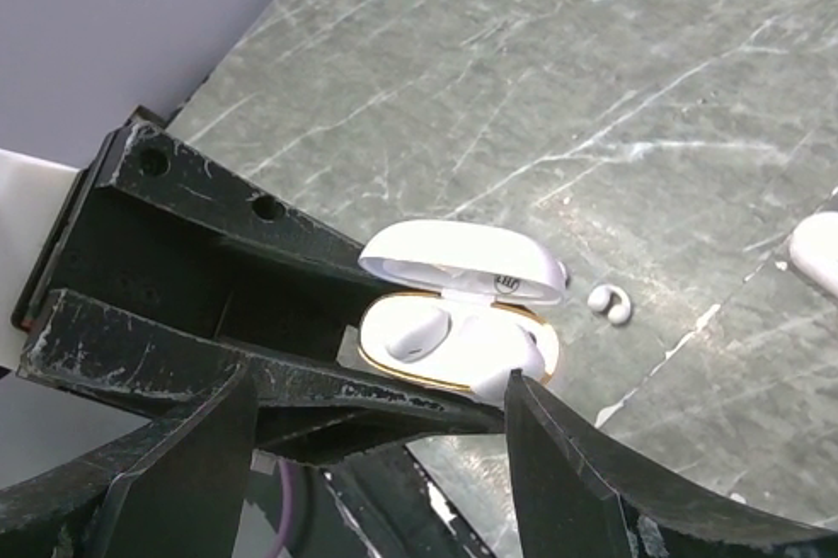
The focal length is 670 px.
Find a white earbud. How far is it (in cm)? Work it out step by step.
Location: (610, 300)
Endpoints: (593, 291), (630, 315)
Span in the image = √((630 - 593)² + (315 - 291)²) = 44 px
True span ≈ 2.8 cm
Depth = focal length · true span / span in the image = 670 · 2.8 / 44 = 42.6 cm
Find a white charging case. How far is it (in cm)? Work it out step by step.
Location: (481, 274)
Endpoints: (378, 300), (544, 321)
Span in the image = √((544 - 378)² + (321 - 300)²) = 167 px
True span ≈ 4.4 cm
Depth = focal length · true span / span in the image = 670 · 4.4 / 167 = 17.7 cm
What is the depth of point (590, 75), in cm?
49.1
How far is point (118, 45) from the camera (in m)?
0.638
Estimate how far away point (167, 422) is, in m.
0.110
